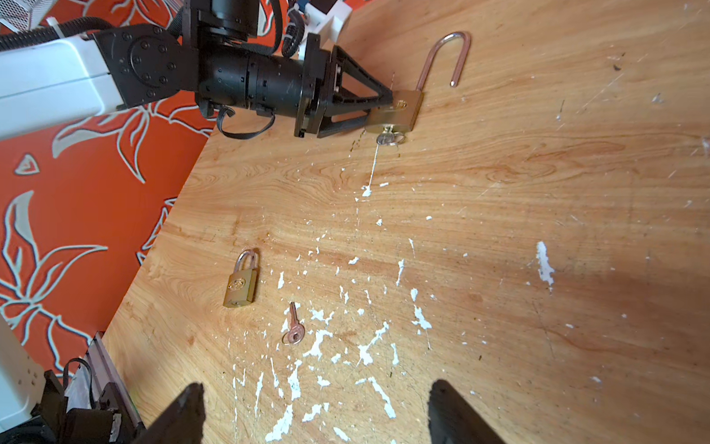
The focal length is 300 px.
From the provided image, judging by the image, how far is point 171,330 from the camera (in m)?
0.44

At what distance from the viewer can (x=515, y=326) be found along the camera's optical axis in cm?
21.2

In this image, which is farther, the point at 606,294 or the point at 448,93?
the point at 448,93

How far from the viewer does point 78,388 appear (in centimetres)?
53.6

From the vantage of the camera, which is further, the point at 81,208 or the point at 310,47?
the point at 81,208

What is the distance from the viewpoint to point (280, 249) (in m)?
0.38

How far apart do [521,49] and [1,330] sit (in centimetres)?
58.1

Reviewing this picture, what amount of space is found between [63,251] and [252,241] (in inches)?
19.08

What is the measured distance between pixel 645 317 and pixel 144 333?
2.030 feet

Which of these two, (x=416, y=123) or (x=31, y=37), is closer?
(x=31, y=37)

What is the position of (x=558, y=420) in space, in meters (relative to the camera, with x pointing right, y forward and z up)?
(0.110, 0.182, -0.102)

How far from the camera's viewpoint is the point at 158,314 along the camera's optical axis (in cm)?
48.7

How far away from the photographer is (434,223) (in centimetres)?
27.7

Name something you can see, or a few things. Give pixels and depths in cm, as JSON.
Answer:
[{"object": "loose key", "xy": [293, 329], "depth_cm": 30.8}, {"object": "smaller shut padlock", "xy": [240, 281], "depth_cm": 37.0}]

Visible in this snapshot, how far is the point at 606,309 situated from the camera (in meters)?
0.19

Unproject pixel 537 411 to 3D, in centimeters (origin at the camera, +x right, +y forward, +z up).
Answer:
(10.3, 18.7, -10.2)

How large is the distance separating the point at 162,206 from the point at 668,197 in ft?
2.75

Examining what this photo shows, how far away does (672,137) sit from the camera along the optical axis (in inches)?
8.49
